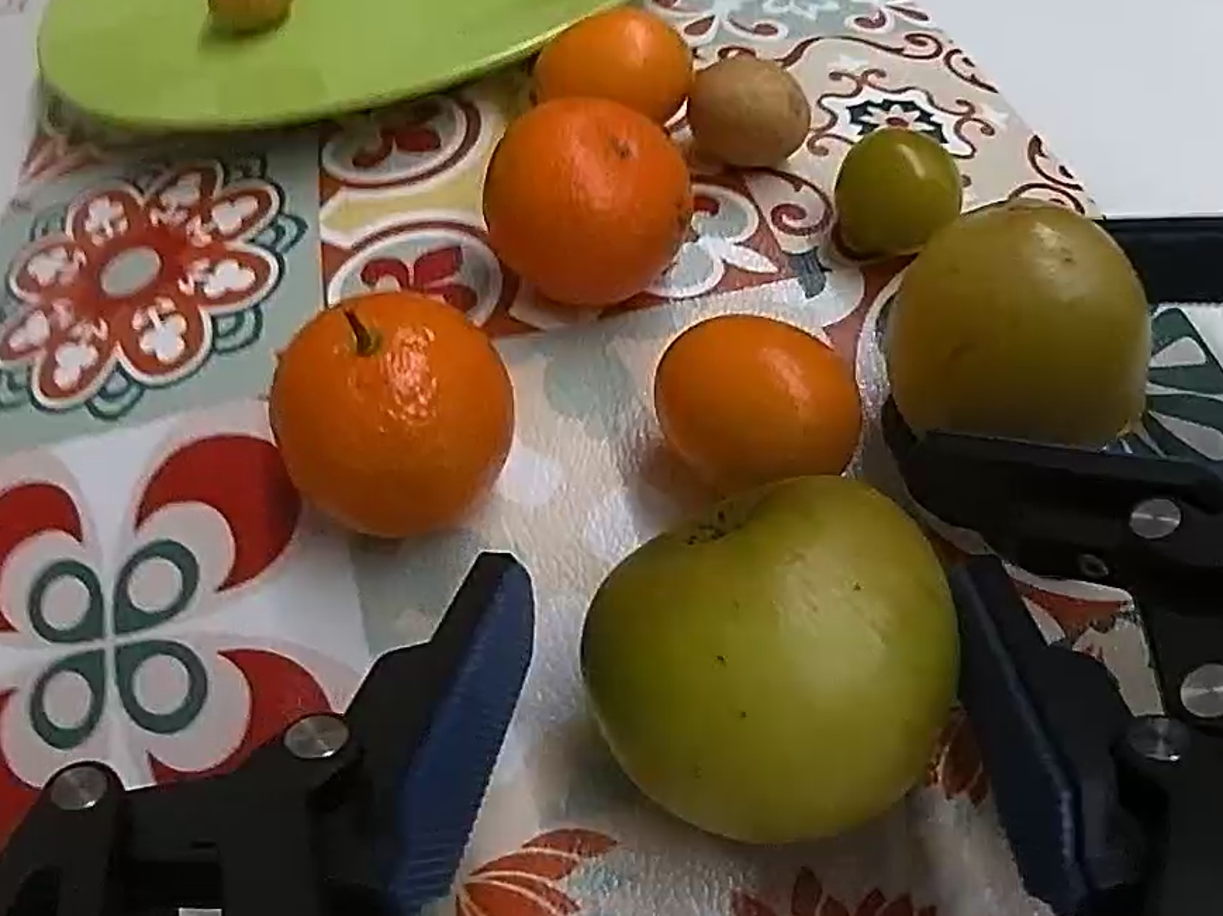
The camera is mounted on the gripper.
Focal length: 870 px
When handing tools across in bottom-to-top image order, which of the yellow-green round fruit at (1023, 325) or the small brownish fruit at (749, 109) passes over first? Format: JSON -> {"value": "the yellow-green round fruit"}
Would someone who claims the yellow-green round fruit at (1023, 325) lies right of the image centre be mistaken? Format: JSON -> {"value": "no"}
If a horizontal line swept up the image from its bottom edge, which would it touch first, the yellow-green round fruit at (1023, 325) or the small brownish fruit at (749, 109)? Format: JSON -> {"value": "the yellow-green round fruit"}
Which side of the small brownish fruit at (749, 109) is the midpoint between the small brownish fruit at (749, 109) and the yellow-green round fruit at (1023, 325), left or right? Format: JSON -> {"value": "right"}
